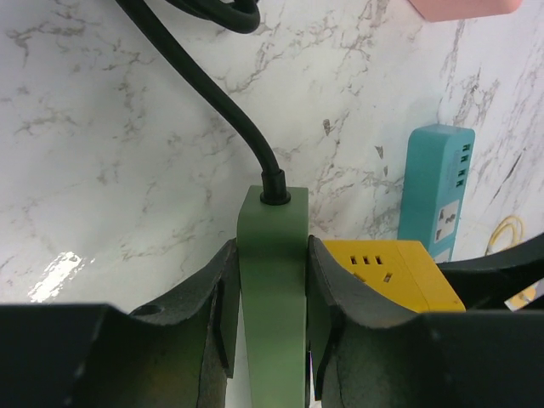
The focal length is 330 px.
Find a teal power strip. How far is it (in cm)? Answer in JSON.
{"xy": [439, 157], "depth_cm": 25.4}
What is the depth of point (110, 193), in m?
0.145
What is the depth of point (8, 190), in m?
0.122
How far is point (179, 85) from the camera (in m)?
0.149
